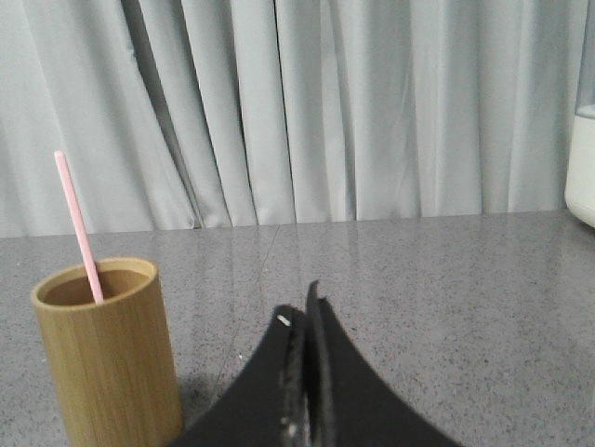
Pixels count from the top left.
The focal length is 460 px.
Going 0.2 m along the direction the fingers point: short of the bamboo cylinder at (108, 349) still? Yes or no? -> No.
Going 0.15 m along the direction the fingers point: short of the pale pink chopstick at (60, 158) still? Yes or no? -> Yes.
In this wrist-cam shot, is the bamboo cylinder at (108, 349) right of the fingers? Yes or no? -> No.
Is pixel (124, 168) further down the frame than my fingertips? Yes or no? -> No.
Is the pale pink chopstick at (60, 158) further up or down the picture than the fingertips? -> The pale pink chopstick at (60, 158) is further up in the picture.
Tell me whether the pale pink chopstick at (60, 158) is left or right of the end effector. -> Pretty sure it's left.
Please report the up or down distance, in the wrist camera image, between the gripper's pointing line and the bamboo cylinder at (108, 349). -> Moving 0.113 m down aligns it.
